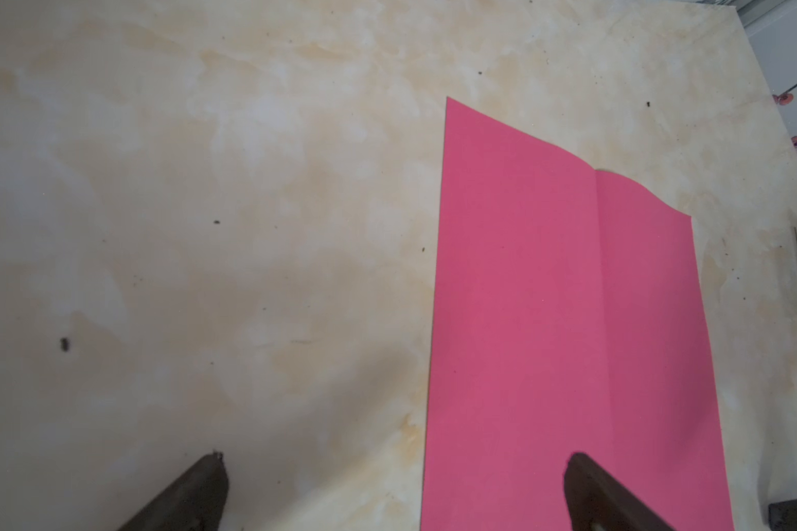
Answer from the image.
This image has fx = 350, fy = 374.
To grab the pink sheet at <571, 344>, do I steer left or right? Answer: Right
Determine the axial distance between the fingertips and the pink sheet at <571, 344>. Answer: 76mm
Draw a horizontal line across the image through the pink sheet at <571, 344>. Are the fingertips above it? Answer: No
